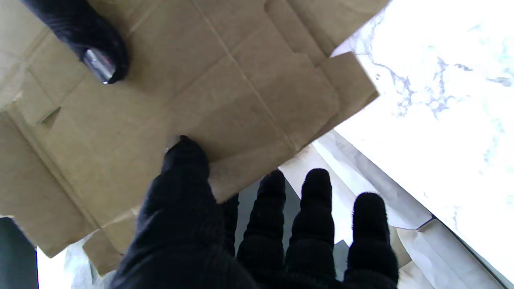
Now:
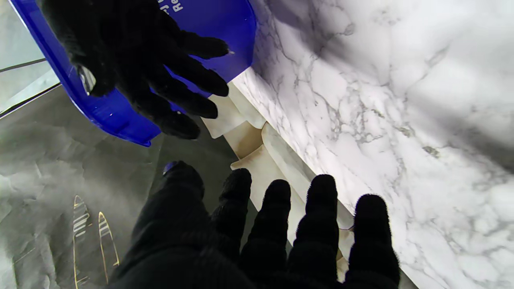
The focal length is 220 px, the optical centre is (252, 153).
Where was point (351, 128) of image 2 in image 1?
[425, 95]
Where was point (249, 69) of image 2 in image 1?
hidden
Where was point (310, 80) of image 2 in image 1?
[370, 50]
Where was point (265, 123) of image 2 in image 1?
hidden
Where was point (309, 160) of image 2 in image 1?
[367, 148]
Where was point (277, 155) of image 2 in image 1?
[326, 152]
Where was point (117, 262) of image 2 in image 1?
hidden
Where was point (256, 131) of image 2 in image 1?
hidden
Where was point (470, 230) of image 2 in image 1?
out of view
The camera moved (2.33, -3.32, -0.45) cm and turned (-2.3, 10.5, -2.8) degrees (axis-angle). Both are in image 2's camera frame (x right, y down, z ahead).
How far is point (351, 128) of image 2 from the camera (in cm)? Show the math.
In image 1: (425, 95)
Lens distortion: small
With the camera's turn undone = (425, 95) rotated by (2.3, -10.5, 2.8) degrees = (371, 99)
Shift in y = 99 - 128 = -29 px
Pixels from centre = 99 - 153 = -54 px
Depth = (focal length * move down - pixels from centre * move ahead) / shift = (220 * (-3.32) - (-54) * (-0.45)) / (-29) = (-730.4 - 24.3) / (-29) = -754.7 / (-29) = 26.0 cm
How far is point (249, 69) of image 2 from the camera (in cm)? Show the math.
In image 1: hidden, so can't triangulate
Depth by eye ≈ 44.5 cm
